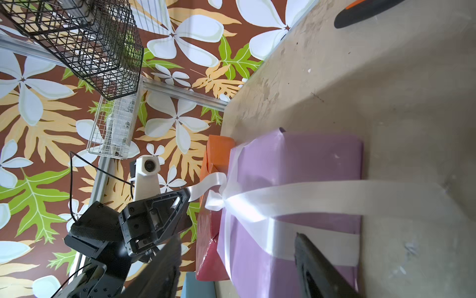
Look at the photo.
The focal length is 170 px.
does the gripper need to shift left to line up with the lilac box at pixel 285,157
nope
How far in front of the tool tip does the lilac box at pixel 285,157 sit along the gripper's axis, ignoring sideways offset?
Approximately 42 millimetres.
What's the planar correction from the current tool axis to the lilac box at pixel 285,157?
Right: 34 millimetres / up: 29 millimetres.
